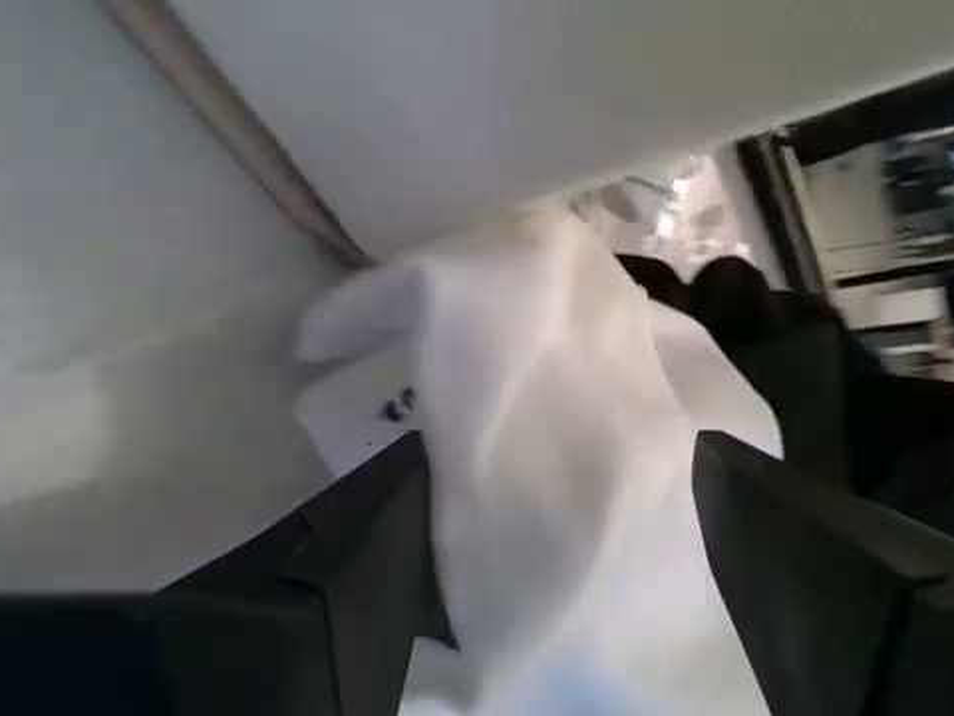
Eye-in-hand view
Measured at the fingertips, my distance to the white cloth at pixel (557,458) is 4mm.
